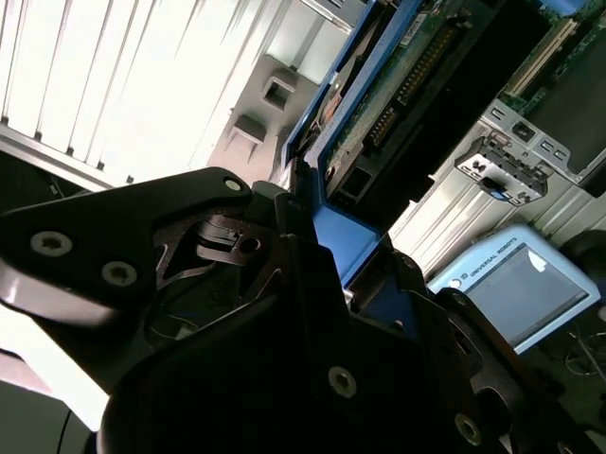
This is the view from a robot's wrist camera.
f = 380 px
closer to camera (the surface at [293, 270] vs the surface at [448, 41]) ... the surface at [293, 270]
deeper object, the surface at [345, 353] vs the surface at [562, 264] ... the surface at [562, 264]
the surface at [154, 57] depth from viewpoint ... 422 mm
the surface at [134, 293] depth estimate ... 67 mm
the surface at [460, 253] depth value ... 561 mm
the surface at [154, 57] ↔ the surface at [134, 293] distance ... 432 mm
